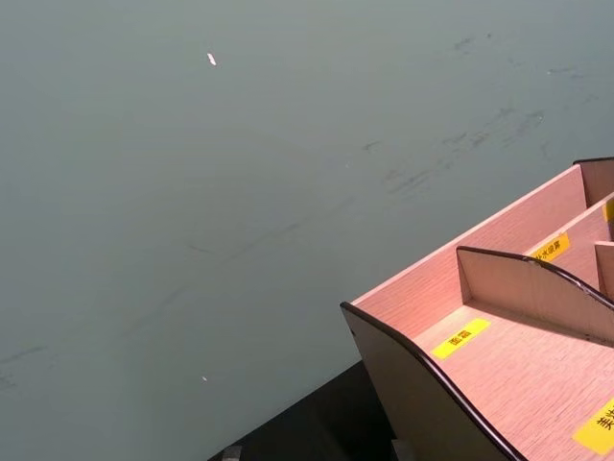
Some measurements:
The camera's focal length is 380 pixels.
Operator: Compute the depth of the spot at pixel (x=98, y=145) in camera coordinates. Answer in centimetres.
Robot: I'd say 32.3 centimetres.
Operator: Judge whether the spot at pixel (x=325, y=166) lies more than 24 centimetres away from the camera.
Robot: Yes.
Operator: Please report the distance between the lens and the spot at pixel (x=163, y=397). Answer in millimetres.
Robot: 381 millimetres from the camera.
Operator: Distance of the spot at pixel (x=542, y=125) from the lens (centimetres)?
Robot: The depth is 47.3 centimetres.
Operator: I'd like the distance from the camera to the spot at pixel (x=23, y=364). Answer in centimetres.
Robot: Somewhere near 33.5 centimetres.
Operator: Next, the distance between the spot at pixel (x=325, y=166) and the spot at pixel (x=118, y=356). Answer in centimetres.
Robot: Somewhere around 27.6 centimetres.
